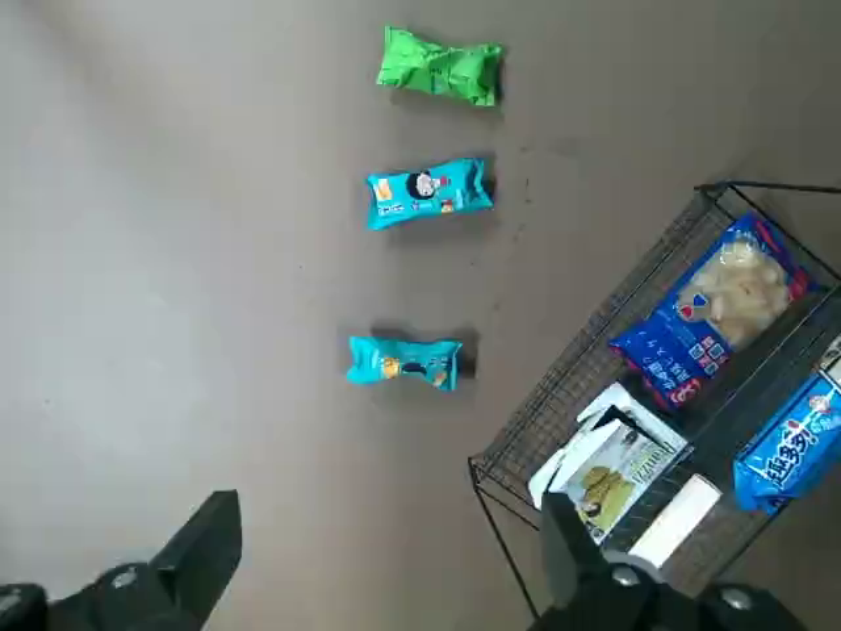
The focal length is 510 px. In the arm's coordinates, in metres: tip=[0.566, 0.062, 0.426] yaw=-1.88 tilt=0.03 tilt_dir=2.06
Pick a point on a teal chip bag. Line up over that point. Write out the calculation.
Teal chip bag: pixel (377, 358)
Where the gripper would land: (424, 314)
Offset right in the image ≈ -0.048 m
Offset up in the image ≈ -0.040 m
Image right, in the arm's axes = (cos(yaw), sin(yaw)) = (cos(-1.88), sin(-1.88)) = (-0.304, -0.953)
Image up, in the arm's axes = (-sin(yaw), cos(yaw)) = (0.953, -0.304)
Move = offset right * image right + offset up * image up = -0.048 * (-0.304, -0.953) + (-0.040) * (0.953, -0.304) = (-0.024, 0.058) m
Target = tip + move = (0.566, 0.062) + (-0.024, 0.058) = (0.542, 0.120) m
Distance to move = sqrt((-0.024)^2 + 0.058^2) = 0.063 m
Lined up before moving (within 0.02 m)? 0.063 >= 0.02, so no
